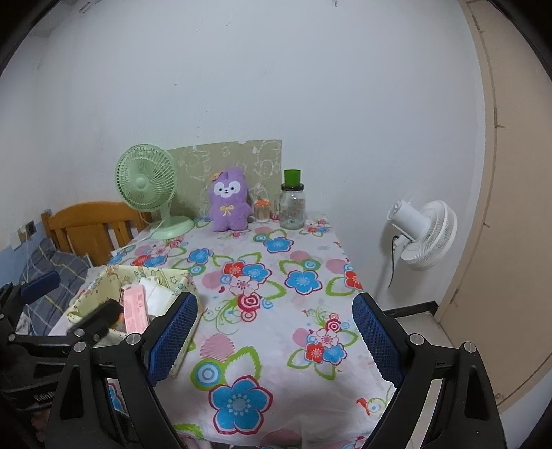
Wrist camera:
Q1. distance between the surface at (185,191) and the surface at (177,251) (mm)? Answer in a sentence.
A1. It's about 302 mm.

Q2. What distance separates the surface at (338,276) from the camera (mm)? Tell me briefly.
A2. Roughly 461 mm from the viewpoint.

Q3. Please report the distance between the lens and the surface at (416,107). In mm, please. Tell me briefly.
A3. Looks like 601 mm.

Q4. Ranking the surface at (177,251) and the surface at (253,209) by distance from the camera, which comes out farther? Answer in a sentence.
A4. The farther one is the surface at (253,209).

Q5. the depth at the surface at (227,299) (mm)? Tell me briefly.
A5. Roughly 405 mm from the viewpoint.

Q6. The surface at (406,78) to the surface at (416,107), how far (mm)? Answer in a sentence.
A6. It's about 132 mm.

Q7. Let me know the depth of the surface at (406,78). In mm, please. Tell me briefly.
A7. Depth: 547 mm.

